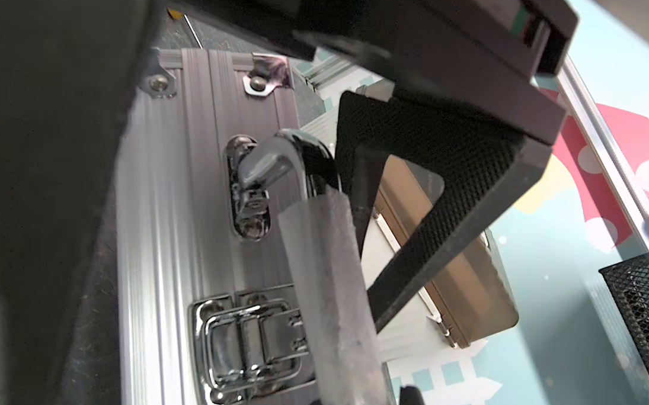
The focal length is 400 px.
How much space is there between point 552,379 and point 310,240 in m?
0.621

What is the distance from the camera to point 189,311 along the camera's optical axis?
12.0 centimetres

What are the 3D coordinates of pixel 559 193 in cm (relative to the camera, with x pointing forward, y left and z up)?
(60.8, -37.9, 1.3)

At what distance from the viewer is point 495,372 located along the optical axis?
1.953 feet

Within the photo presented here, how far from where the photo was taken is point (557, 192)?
610 millimetres

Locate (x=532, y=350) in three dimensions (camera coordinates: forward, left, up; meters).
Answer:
(0.578, -0.318, -0.209)

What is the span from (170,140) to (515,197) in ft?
0.348

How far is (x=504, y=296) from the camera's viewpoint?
481 millimetres

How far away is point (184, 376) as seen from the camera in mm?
114

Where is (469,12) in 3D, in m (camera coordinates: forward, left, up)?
(0.068, -0.026, 0.031)

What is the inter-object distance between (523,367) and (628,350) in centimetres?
14.1

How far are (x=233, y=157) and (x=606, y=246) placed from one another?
627 mm

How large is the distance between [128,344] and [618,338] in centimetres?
64.3

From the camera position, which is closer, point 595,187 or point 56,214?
point 56,214

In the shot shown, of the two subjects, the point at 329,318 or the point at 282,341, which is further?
the point at 282,341

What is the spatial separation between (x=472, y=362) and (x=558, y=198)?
0.924ft

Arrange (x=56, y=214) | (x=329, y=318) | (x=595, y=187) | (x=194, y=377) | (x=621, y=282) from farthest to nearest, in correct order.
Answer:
1. (x=595, y=187)
2. (x=621, y=282)
3. (x=194, y=377)
4. (x=329, y=318)
5. (x=56, y=214)

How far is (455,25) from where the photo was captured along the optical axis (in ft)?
0.217

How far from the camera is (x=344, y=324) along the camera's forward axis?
86 millimetres

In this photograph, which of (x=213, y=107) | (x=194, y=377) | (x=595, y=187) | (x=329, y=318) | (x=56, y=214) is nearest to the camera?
(x=56, y=214)

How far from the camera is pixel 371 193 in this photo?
5.40 inches

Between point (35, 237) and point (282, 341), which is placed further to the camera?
point (282, 341)

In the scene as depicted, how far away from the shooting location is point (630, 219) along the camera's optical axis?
528 millimetres
